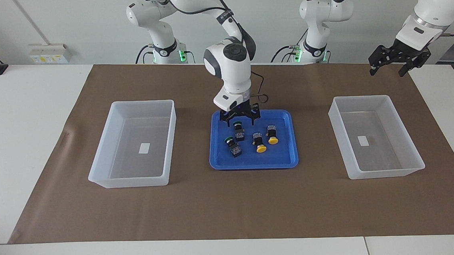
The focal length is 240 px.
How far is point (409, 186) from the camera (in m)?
0.898
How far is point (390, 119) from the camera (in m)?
1.002
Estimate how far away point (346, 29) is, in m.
1.852
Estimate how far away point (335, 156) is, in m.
0.954
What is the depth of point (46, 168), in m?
0.898
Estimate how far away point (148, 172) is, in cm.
90.1
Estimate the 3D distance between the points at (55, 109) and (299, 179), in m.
1.063
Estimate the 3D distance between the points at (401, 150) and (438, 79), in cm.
54.7
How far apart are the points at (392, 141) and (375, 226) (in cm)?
35.8
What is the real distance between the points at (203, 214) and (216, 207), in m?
0.046
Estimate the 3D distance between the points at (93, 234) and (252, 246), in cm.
50.7
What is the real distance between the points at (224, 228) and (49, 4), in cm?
180.1
